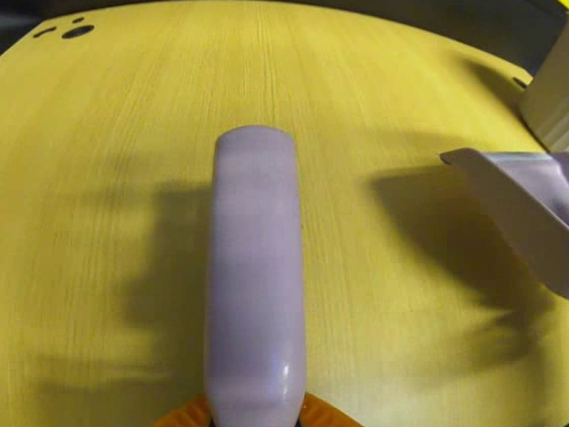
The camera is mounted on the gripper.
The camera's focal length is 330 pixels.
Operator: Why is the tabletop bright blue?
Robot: It isn't blue; it's yellow.
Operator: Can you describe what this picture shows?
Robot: A long, smooth, pale purple object with a rounded end is seen from above a tabletop, with orange parts at the bottom edge and other pale objects at the right.
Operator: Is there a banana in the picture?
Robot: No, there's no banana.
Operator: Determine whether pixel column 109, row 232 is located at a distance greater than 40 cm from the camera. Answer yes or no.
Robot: No
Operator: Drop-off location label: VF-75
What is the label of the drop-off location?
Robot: The drop-off location is labelled VF-75.
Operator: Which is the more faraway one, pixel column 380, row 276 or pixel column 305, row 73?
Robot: Pixel column 305, row 73
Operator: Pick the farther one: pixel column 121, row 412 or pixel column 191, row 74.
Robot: Pixel column 191, row 74
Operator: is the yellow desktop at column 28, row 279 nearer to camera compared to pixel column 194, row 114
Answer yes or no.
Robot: Yes
